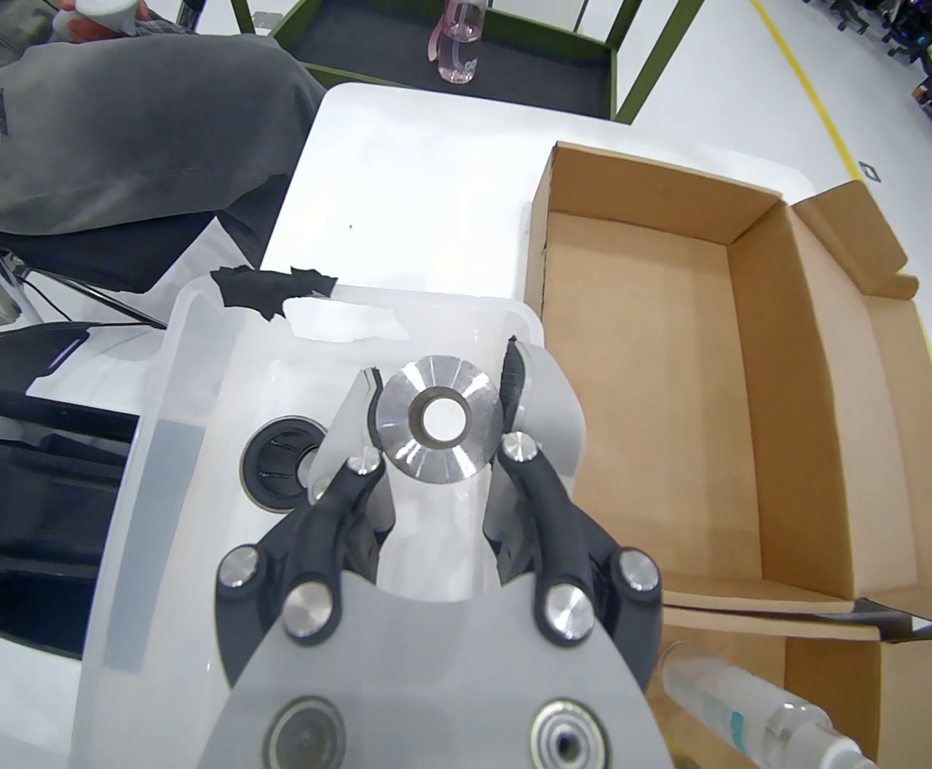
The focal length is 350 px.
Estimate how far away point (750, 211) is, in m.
0.302
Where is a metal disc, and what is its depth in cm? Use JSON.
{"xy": [435, 377], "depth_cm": 11.5}
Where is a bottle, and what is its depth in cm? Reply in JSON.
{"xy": [461, 25], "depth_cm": 58.9}
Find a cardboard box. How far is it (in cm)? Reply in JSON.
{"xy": [739, 345], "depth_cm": 30.7}
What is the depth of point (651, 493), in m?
0.261
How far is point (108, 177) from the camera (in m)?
0.369
